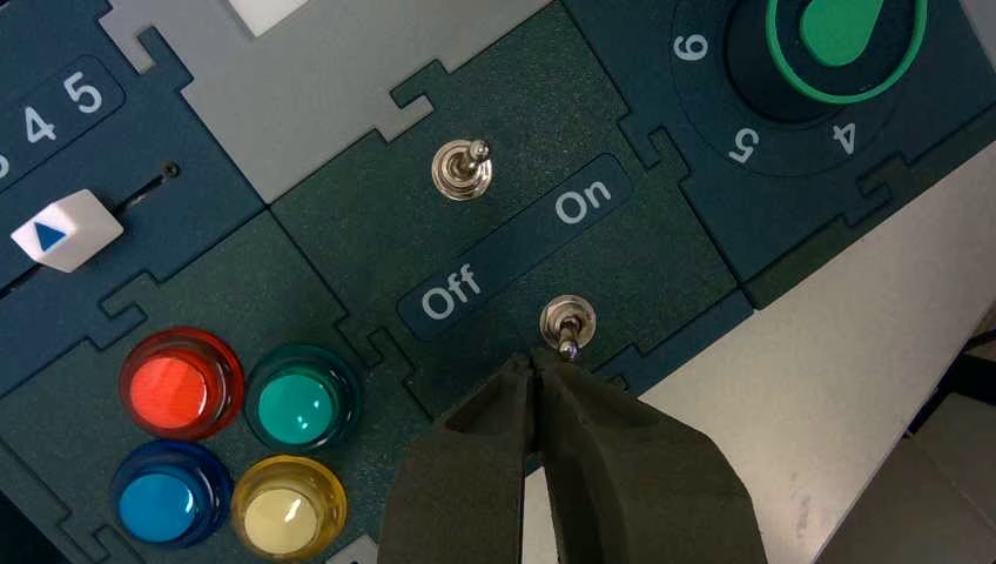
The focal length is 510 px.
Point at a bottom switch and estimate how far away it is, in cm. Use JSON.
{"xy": [566, 323], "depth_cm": 15.1}
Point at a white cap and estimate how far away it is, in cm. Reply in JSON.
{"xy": [64, 228], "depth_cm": 12.2}
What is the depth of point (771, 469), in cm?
25.9
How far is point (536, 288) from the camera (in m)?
0.150
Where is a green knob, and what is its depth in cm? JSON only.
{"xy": [840, 34], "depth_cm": 12.6}
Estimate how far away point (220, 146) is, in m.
0.138
